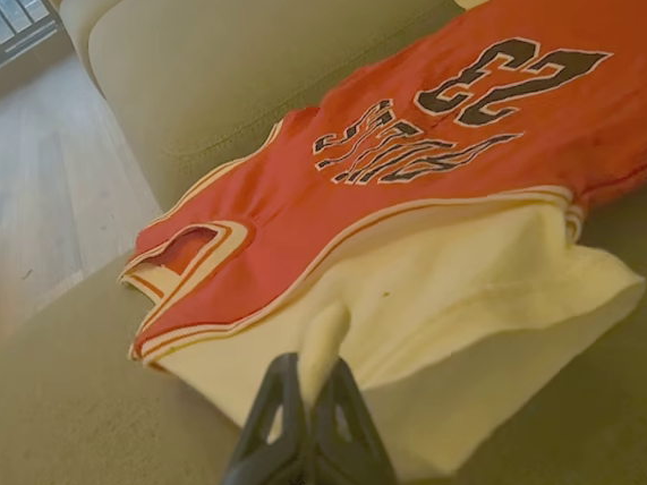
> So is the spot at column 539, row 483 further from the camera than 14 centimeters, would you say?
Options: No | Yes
Yes
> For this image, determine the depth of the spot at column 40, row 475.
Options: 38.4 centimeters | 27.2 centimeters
27.2 centimeters
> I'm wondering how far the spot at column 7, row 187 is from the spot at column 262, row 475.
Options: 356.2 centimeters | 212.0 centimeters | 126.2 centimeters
212.0 centimeters
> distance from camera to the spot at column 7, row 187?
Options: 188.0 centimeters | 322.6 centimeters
188.0 centimeters
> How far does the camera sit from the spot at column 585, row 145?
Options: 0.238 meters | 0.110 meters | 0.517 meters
0.238 meters
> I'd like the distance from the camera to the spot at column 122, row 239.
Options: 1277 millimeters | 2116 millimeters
1277 millimeters
